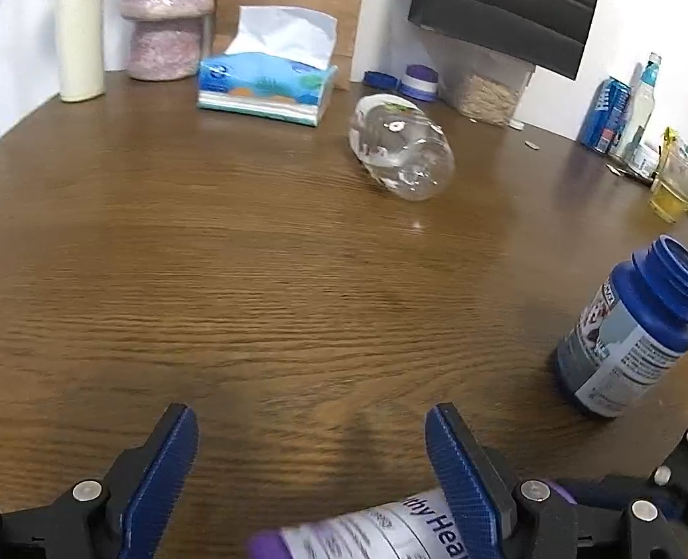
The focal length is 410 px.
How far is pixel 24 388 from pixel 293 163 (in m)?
0.27

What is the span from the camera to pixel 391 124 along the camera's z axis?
0.977 feet

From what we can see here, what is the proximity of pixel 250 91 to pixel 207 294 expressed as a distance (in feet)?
0.89

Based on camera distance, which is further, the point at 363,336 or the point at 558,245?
the point at 558,245

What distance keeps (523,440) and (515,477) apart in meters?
0.12

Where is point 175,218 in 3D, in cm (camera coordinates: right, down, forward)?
(-11.1, -4.2, 25.3)

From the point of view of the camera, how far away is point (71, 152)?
302mm

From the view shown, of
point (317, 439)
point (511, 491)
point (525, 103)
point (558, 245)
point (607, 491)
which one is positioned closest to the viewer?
point (511, 491)

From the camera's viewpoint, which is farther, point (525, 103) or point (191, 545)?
point (525, 103)

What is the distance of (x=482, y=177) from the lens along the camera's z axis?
40.9cm

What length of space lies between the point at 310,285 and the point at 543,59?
1.689 ft

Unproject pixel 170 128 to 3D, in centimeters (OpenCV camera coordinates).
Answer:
(-16.8, -15.2, 36.0)

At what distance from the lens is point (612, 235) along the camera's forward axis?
1.298 ft

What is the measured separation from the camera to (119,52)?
0.51m

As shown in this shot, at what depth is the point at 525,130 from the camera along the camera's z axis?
0.64 metres

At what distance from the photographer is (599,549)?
5.8 cm

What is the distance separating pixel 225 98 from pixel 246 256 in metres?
0.25

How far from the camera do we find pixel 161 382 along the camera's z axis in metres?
0.16

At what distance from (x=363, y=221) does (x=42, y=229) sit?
0.747 feet

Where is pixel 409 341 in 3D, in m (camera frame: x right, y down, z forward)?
(0.035, 0.033, 0.214)

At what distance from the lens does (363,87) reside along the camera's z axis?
0.60 m

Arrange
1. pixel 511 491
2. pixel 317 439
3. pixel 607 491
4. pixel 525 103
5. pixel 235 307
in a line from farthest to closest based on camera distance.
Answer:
1. pixel 525 103
2. pixel 235 307
3. pixel 317 439
4. pixel 607 491
5. pixel 511 491
